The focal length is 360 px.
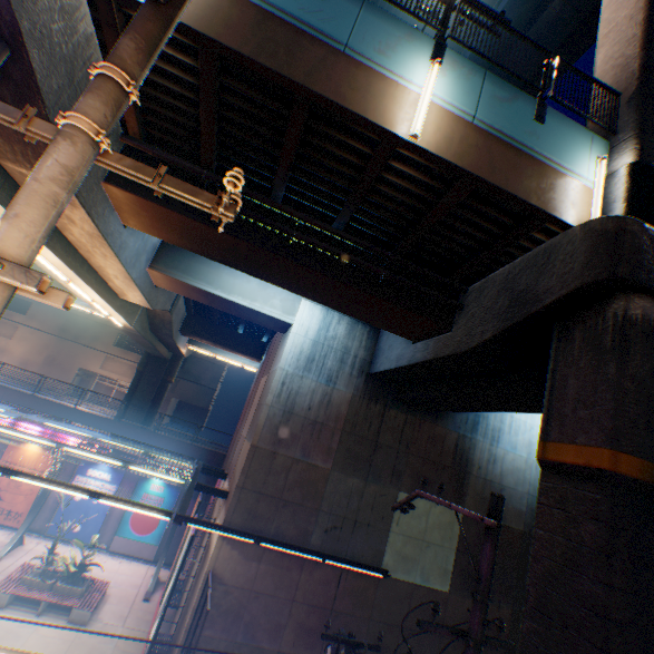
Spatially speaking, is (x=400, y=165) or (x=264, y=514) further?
(x=264, y=514)

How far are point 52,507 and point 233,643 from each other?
15697 millimetres

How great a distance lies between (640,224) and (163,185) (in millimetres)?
8052

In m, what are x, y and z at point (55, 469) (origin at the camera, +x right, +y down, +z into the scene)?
(-15.17, 7.95, 19.35)

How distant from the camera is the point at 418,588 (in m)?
13.6

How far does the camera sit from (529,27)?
1642 centimetres

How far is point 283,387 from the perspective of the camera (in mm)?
13766

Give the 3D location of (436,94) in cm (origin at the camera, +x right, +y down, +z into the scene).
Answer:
(209, -447, 699)

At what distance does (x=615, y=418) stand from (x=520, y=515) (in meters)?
12.4

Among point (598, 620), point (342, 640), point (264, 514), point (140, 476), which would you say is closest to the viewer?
point (598, 620)

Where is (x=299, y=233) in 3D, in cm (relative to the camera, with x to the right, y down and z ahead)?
(-71, -234, 897)

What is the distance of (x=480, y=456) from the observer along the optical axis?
15550mm

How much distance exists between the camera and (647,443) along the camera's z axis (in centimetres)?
567

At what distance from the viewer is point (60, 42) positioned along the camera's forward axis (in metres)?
5.60

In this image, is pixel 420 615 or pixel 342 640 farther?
pixel 420 615

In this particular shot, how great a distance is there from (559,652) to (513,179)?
788cm

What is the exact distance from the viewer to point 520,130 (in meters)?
7.45

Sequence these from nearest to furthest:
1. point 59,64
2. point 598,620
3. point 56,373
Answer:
point 598,620 < point 59,64 < point 56,373

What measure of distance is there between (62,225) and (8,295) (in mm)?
9633

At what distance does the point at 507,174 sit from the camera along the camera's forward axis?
7.13m

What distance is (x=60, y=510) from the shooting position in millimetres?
20257

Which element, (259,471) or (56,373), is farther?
(56,373)

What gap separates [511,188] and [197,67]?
6.42 m
